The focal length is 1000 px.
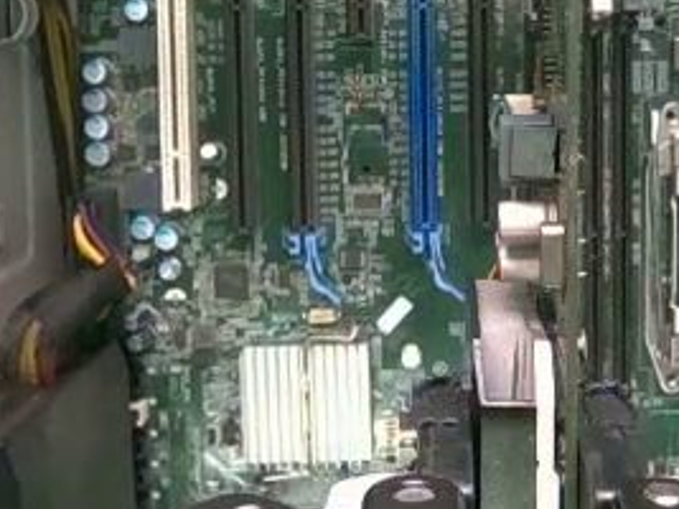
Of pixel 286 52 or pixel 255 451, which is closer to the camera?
pixel 286 52

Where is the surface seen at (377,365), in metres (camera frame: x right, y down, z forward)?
(0.014, 0.038, 0.355)

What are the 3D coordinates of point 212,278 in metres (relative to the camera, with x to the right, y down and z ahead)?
(-0.042, 0.007, 0.353)

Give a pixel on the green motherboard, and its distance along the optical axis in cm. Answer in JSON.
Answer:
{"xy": [339, 243], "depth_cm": 34.9}

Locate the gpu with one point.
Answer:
[514, 357]

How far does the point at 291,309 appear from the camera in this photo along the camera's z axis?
353 mm

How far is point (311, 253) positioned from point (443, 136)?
59 millimetres

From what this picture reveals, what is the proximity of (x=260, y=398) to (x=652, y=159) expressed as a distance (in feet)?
0.515

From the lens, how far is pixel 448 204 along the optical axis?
13.50 inches

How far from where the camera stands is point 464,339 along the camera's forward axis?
13.87 inches

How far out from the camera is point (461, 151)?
0.339 metres

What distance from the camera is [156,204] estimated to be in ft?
1.136

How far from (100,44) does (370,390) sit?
14.9 centimetres

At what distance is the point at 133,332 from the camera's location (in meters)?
0.356

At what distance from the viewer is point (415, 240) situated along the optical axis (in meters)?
0.341

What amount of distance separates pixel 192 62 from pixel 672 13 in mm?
163

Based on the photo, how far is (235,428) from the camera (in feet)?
1.184
